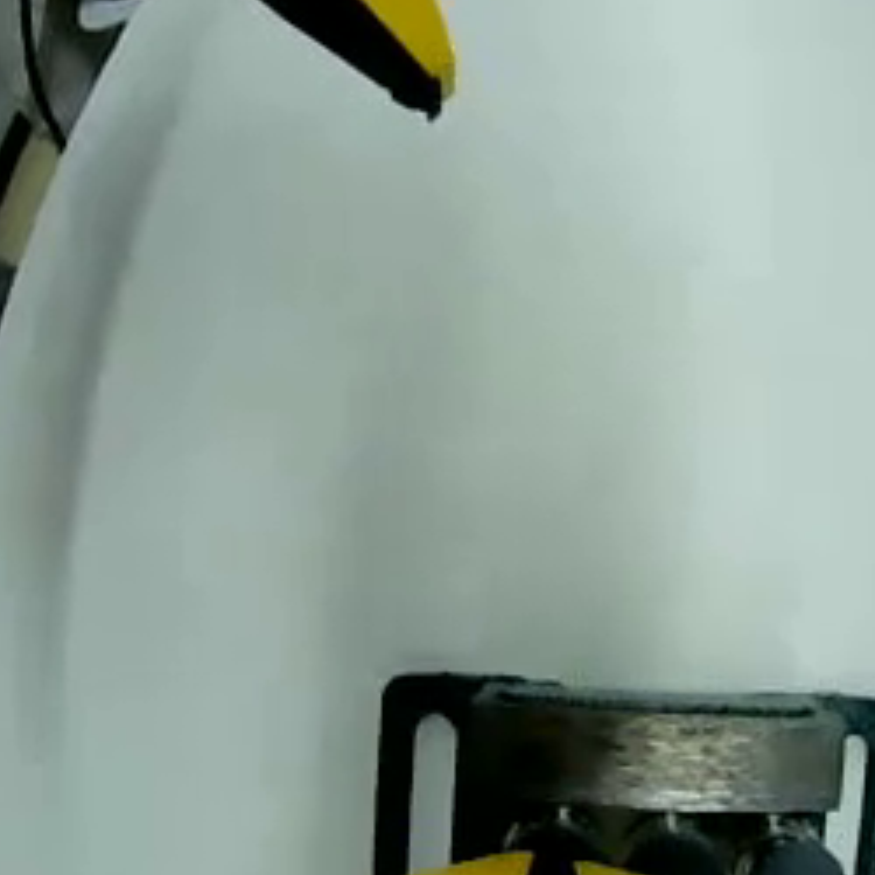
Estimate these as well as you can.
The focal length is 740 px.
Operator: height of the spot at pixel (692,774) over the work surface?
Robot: Its height is 43 millimetres.
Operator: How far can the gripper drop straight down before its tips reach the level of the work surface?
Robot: The tips are 59 millimetres up.
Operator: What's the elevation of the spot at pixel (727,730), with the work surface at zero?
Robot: Its height is 42 millimetres.
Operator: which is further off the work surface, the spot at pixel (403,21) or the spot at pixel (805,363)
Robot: It's the spot at pixel (403,21).
